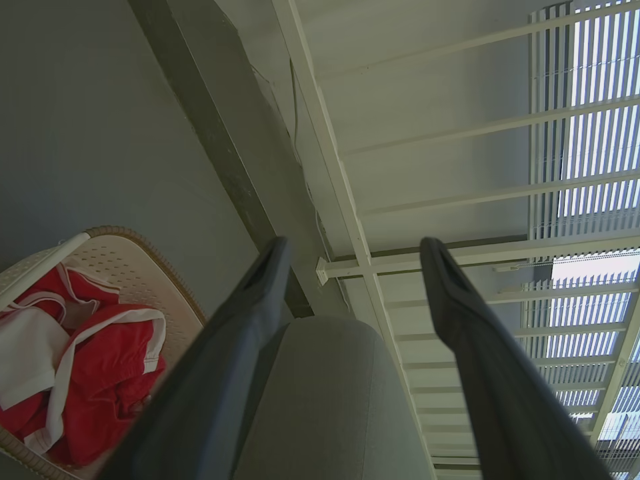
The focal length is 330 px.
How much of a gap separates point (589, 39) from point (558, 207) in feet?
1.403

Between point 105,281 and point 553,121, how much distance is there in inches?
38.98

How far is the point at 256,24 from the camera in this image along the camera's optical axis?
2.589 ft

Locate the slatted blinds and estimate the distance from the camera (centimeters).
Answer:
(617, 133), 72.5 centimeters

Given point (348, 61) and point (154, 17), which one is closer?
point (154, 17)

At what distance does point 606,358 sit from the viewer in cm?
111.5

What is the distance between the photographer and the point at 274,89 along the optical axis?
37.51 inches

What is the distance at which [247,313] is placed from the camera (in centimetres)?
8.4

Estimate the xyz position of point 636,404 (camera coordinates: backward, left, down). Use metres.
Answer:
(-1.374, -1.473, 0.774)

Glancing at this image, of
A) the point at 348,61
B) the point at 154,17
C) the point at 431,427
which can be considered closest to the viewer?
the point at 154,17

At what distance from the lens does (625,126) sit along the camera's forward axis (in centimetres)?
71.2

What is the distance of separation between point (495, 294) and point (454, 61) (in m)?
0.740

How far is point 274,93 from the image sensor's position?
0.960 m

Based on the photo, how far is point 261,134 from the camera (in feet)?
2.784

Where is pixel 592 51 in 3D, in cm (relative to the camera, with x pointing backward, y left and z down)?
(-68.4, -63.8, -44.3)

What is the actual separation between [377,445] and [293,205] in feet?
2.116

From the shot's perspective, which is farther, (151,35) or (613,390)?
(613,390)

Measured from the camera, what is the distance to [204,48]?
668 mm
